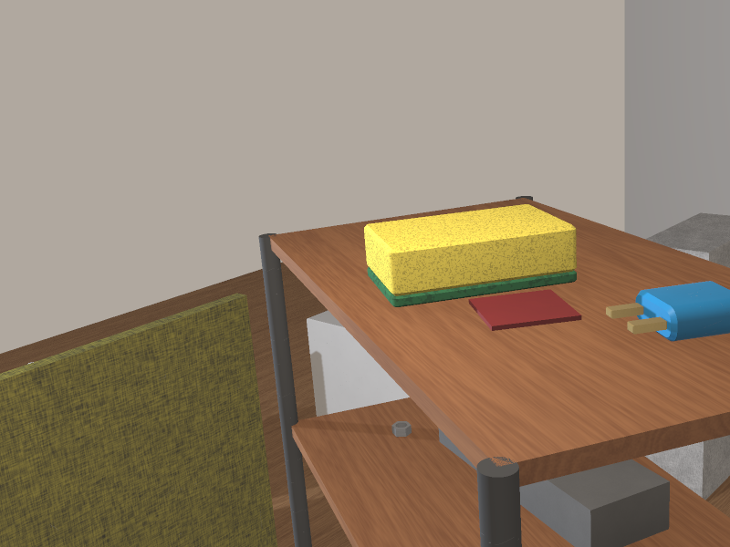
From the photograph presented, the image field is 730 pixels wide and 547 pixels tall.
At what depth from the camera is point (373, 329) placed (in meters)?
0.44

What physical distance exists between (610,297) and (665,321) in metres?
0.07

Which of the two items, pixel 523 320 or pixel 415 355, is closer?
pixel 415 355

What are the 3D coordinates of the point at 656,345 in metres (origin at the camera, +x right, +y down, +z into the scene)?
(0.130, 0.032, 0.389)

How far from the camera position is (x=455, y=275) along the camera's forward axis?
471 mm

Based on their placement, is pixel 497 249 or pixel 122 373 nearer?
pixel 497 249

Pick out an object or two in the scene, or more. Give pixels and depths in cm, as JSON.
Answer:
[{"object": "nut", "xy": [401, 428], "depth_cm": 65.9}, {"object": "tile", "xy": [523, 310], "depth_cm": 44.2}]

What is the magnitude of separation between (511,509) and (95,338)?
5056mm

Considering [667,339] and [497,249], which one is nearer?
[667,339]

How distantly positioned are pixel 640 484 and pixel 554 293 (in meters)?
0.14

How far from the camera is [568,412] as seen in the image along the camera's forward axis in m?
0.33

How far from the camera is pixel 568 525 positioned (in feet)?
1.68

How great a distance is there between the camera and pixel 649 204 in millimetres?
5719

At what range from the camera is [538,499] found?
1.759ft

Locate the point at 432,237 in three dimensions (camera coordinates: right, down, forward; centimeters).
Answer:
(3.7, -2.0, 47.9)

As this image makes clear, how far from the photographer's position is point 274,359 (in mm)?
682

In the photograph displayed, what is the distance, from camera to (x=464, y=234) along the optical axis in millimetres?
479

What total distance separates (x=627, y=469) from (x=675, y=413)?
217 millimetres
